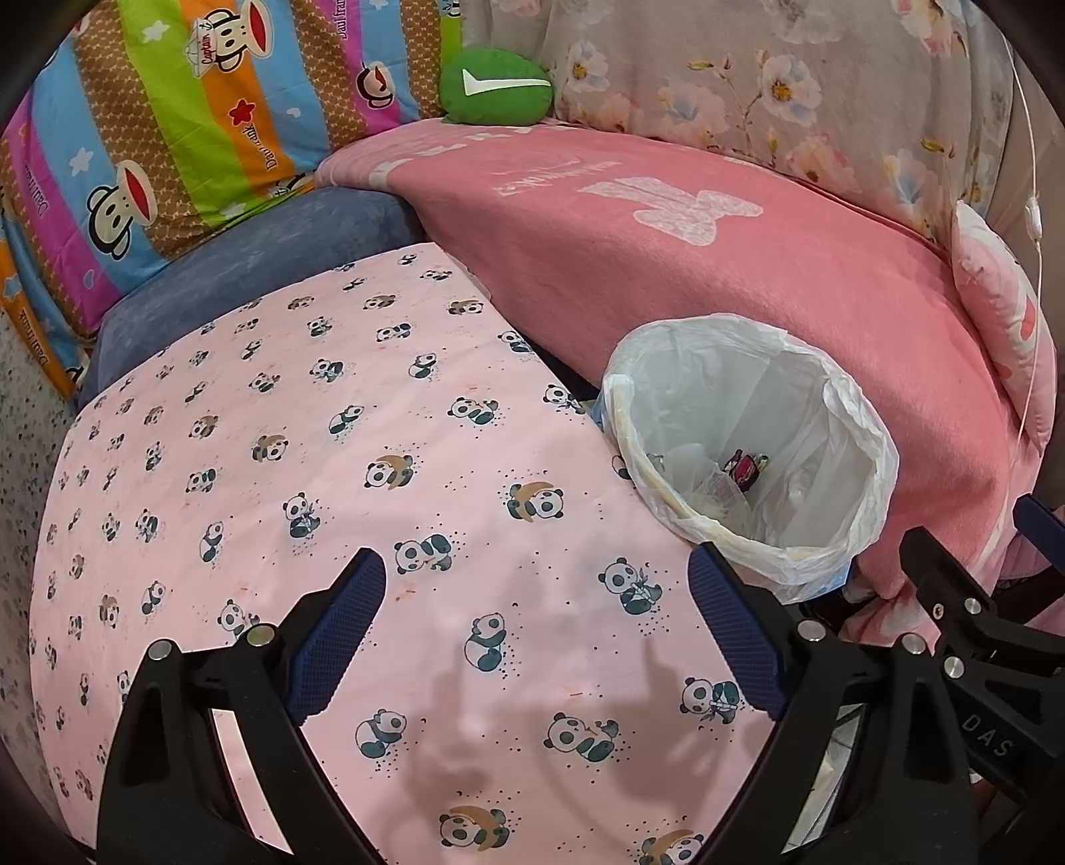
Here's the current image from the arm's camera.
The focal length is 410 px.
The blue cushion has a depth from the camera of 63.0 centimetres.
